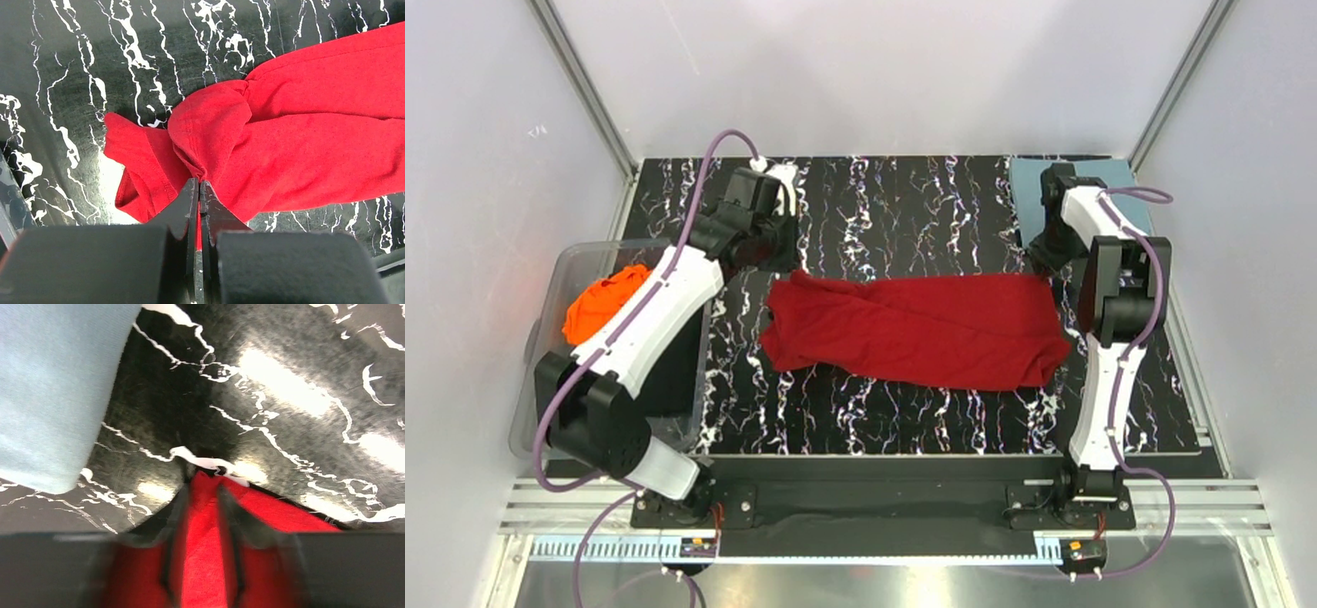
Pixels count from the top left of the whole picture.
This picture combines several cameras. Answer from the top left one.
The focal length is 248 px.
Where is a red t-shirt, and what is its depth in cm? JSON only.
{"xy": [304, 140], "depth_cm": 33.8}
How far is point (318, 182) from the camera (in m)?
0.351
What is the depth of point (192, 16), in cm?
30.7
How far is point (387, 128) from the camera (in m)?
0.356
